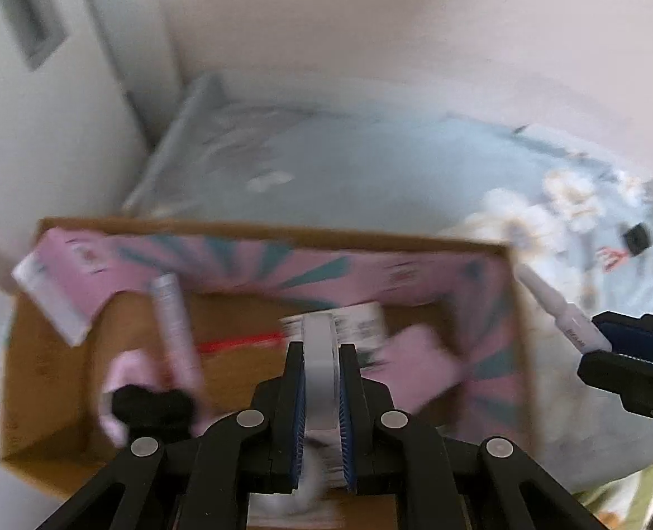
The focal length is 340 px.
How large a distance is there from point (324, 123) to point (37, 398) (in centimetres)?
40.5

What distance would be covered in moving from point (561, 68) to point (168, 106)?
44.4cm

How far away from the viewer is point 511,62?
0.28 meters

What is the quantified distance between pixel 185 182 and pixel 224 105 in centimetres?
13.0

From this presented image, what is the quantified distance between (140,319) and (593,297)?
493mm

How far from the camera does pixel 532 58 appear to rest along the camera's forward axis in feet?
0.87

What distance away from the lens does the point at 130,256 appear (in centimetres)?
21.8

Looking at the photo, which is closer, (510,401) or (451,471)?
(451,471)

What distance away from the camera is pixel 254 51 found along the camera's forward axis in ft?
1.08

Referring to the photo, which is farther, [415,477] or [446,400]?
[446,400]

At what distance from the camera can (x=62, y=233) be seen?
0.638 feet

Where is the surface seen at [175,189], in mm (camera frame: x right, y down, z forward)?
(-148, -76, 310)

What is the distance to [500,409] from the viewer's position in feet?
0.62

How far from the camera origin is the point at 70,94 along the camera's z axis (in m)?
0.21

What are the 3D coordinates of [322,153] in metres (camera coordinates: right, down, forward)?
(-0.004, -0.123, 0.362)

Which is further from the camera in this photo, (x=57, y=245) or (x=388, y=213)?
(x=388, y=213)

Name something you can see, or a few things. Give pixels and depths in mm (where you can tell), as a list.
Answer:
- tablecloth (377, 176): 359 mm
- cardboard box (516, 326): 188 mm
- tape roll (319, 340)
- clothespin (613, 258): 360 mm

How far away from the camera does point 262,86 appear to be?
0.37m
